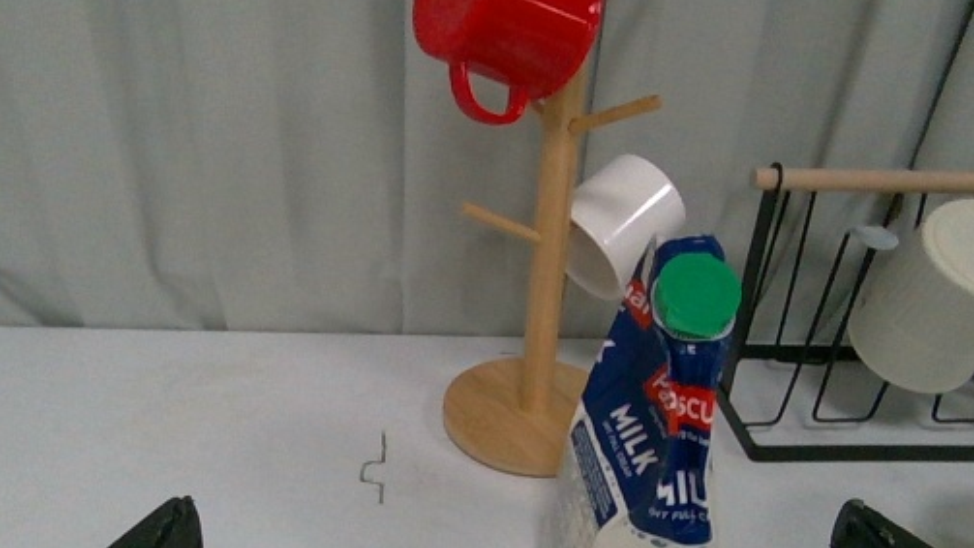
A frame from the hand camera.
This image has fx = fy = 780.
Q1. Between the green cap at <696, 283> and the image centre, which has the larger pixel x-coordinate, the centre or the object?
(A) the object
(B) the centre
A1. (A) the object

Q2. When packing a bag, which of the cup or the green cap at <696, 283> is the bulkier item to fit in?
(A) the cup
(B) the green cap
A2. (A) the cup

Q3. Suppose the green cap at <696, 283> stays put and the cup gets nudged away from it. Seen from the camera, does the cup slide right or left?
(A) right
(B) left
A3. (B) left

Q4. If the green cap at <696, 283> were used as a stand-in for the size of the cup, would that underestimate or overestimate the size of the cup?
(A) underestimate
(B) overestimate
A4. (A) underestimate

